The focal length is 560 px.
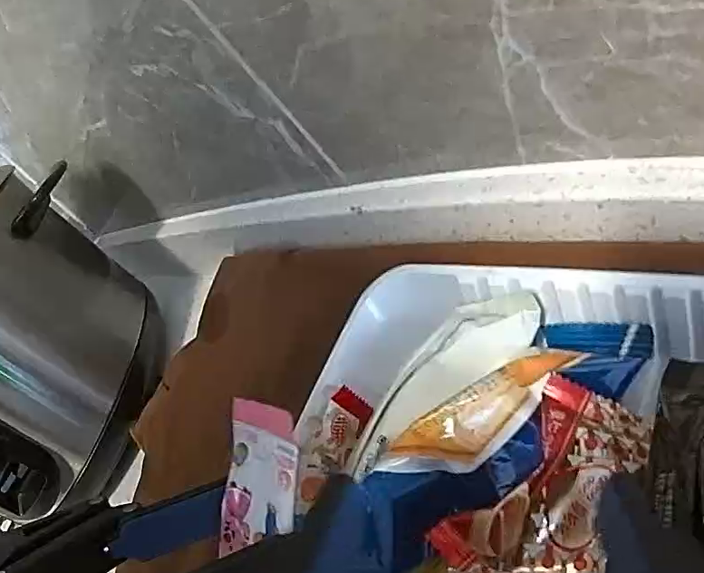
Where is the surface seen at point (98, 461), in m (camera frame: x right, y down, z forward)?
(-0.194, 0.121, 0.365)

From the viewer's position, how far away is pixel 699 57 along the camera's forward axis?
0.125m

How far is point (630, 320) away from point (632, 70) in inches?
3.53

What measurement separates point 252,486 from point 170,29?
0.203m

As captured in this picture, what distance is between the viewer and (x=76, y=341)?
369 mm

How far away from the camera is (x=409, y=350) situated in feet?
0.852

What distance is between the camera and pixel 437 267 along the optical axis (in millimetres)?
243

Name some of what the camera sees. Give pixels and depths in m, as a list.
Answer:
- red-patterned packet (548, 531): 0.128 m

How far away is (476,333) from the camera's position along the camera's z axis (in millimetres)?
205

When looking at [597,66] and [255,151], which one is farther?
[255,151]

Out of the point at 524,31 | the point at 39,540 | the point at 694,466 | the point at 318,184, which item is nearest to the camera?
the point at 694,466

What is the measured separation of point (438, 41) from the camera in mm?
174

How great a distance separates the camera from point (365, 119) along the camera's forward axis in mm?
230

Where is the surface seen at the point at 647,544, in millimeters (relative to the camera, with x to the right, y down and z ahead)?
(50, 45, 78)

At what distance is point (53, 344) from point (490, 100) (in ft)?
1.079

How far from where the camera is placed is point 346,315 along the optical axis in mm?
282

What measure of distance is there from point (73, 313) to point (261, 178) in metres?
0.182

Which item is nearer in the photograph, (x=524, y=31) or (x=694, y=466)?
(x=694, y=466)
